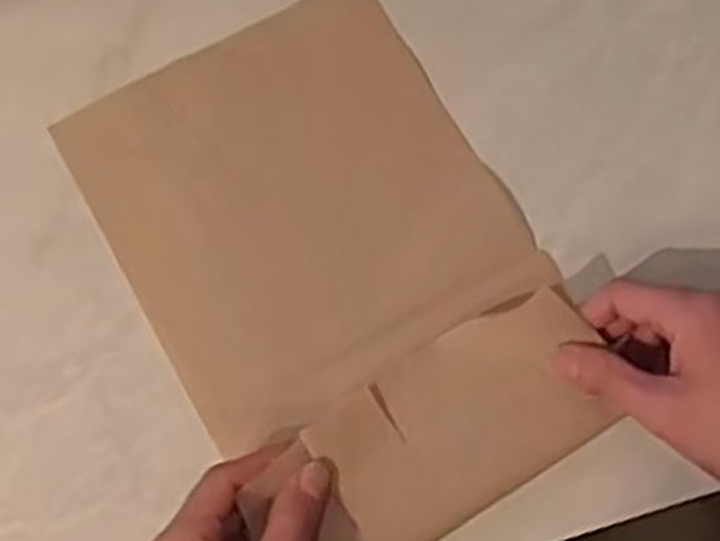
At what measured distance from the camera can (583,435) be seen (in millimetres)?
521

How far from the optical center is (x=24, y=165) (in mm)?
596

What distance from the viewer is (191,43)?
618mm

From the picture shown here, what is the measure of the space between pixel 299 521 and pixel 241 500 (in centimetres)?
2.9

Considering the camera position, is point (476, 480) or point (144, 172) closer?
point (476, 480)

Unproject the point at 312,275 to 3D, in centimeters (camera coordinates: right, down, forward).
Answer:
(-2.6, 0.3, 58.3)

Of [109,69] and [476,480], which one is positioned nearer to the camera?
[476,480]

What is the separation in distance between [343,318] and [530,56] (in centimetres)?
18.7

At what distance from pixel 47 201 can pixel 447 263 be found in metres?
0.224

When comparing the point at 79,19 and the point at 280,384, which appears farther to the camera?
the point at 79,19

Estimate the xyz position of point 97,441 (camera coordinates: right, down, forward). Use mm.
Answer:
(-136, 89, 547)

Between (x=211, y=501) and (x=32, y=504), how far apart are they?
118 millimetres

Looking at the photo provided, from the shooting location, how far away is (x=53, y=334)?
56.7 centimetres

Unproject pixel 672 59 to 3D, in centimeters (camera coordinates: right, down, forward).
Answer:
(17.9, -12.0, 61.8)

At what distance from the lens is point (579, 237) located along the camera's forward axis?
58.3 cm

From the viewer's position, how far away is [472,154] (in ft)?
1.970

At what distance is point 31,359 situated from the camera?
0.564 m

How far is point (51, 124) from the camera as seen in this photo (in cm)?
60.2

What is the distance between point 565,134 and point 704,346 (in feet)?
0.560

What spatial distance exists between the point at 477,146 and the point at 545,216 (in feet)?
0.181

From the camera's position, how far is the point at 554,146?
0.602 metres
